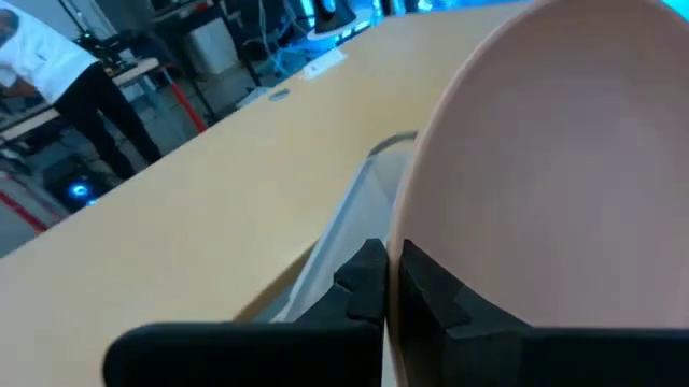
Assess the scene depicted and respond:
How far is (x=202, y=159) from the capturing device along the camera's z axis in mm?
910

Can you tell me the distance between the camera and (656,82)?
14.5 centimetres

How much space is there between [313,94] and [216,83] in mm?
2712

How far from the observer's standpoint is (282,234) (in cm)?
55.5

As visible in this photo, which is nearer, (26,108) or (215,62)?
(26,108)

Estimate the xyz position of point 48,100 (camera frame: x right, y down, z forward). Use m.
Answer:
(-1.702, -0.547, 1.964)

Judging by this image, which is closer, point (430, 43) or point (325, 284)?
point (325, 284)

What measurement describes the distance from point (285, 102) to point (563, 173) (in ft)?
3.212

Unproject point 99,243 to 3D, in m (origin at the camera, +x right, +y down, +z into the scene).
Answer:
(-0.531, 0.101, 0.739)

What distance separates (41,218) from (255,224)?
262.9cm

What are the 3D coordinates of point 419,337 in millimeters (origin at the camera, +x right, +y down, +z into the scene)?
(15, 30, 73)

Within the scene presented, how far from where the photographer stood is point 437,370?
0.062 meters

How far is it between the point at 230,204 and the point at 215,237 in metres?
0.090

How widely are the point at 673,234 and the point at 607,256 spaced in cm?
3.4

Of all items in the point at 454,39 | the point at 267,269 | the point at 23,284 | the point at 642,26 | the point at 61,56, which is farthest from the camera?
the point at 61,56

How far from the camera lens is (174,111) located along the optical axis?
115.96 inches

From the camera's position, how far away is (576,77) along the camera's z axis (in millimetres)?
137

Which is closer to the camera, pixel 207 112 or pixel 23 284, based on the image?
pixel 23 284

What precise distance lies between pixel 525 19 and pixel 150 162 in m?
2.794

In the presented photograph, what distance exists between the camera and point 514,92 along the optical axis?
0.418ft

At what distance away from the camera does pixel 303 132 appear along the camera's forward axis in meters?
0.829

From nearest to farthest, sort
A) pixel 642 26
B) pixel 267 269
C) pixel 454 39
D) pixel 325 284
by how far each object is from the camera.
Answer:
pixel 642 26 < pixel 325 284 < pixel 267 269 < pixel 454 39

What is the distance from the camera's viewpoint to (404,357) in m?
0.087
